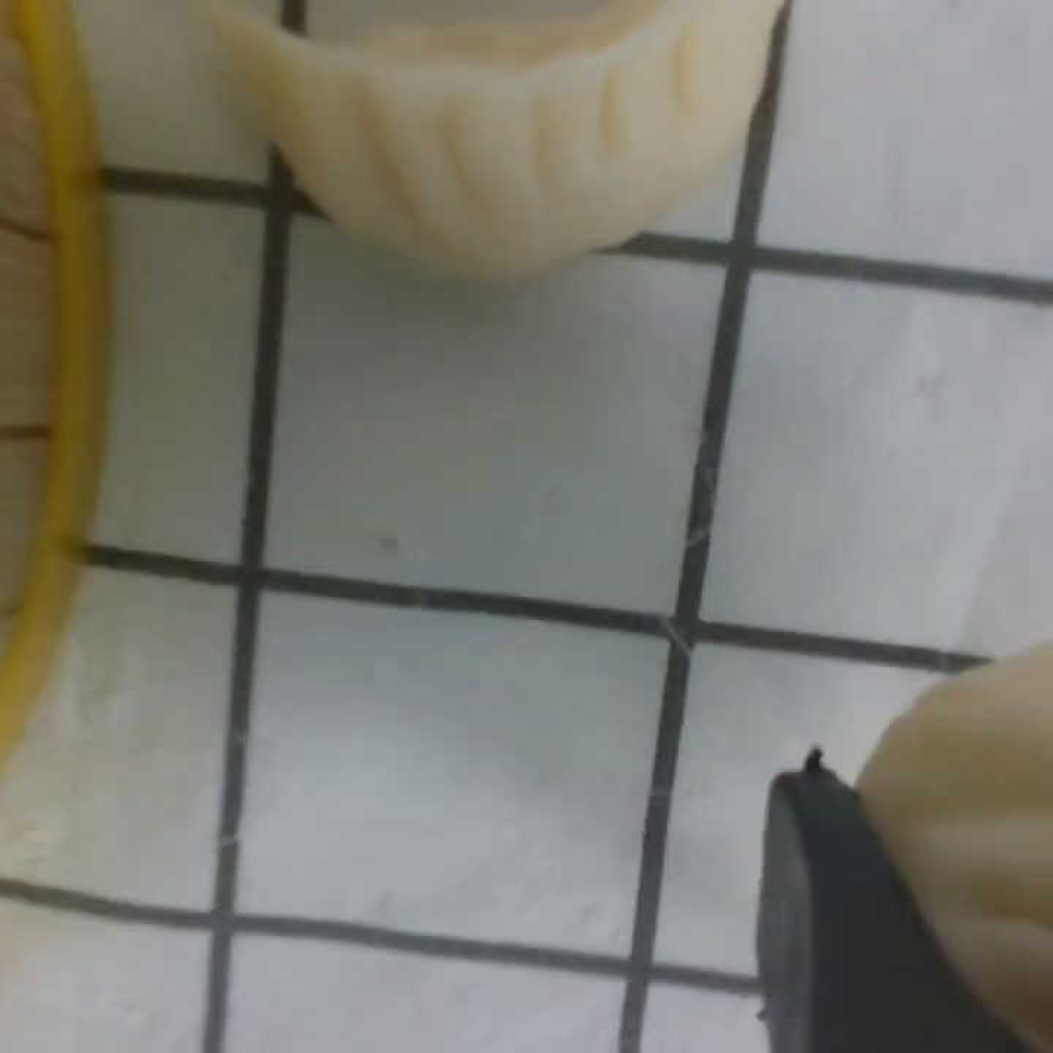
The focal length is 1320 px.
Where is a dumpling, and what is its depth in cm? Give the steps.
Location: (489, 141)
Edges: (280, 144), (741, 136)
Apparent span = √((741 - 280)² + (144 - 136)²) = 461 px
Real span ≈ 4.9 cm
Depth = focal length · real span / apparent span = 1320 · 4.9 / 461 = 14.0 cm
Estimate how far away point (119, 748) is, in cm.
15.6
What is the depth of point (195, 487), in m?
0.15
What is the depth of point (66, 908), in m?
0.16
